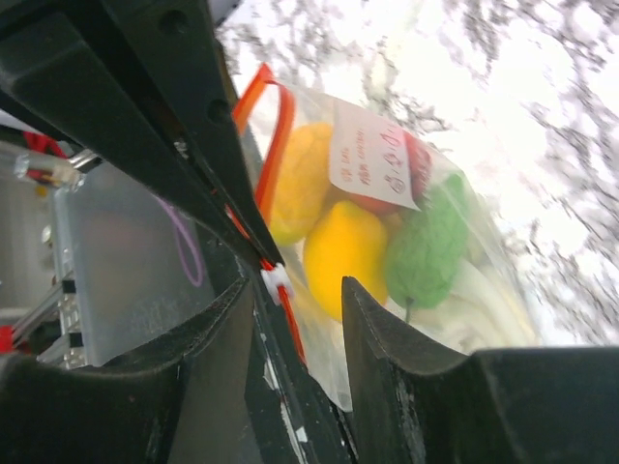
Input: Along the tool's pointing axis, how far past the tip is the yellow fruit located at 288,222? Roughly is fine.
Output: 3 in.
